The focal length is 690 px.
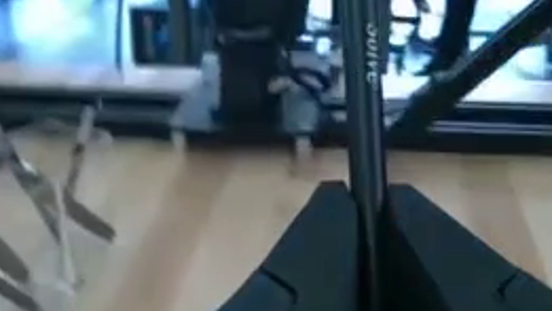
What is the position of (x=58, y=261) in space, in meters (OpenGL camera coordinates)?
(-0.141, -0.068, -0.457)

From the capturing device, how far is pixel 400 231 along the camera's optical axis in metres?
0.088

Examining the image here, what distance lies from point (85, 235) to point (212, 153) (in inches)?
6.29

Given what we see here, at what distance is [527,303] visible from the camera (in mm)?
68

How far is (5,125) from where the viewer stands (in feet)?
2.126

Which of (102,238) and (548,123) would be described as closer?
(102,238)

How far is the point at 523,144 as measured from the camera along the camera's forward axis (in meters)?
0.580

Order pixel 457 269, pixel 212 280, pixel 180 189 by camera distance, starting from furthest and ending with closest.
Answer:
pixel 180 189
pixel 212 280
pixel 457 269

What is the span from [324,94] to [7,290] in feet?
1.102

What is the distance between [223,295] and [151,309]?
0.141 feet

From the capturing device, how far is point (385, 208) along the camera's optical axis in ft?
0.318

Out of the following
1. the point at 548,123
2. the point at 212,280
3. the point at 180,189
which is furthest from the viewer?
the point at 548,123

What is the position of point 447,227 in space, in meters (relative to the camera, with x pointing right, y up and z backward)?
(0.022, -0.009, -0.087)

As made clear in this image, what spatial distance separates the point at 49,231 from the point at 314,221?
1.312 feet

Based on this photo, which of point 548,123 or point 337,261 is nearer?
point 337,261

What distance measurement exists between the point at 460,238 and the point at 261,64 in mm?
515

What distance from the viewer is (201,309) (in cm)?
41.2

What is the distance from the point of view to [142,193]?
542 mm

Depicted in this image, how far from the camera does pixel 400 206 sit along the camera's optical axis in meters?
0.096

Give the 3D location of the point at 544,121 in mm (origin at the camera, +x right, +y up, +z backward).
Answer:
(242, 31, -605)

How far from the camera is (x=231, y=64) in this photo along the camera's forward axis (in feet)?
1.944

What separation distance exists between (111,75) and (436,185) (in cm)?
39.7

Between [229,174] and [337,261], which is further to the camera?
[229,174]
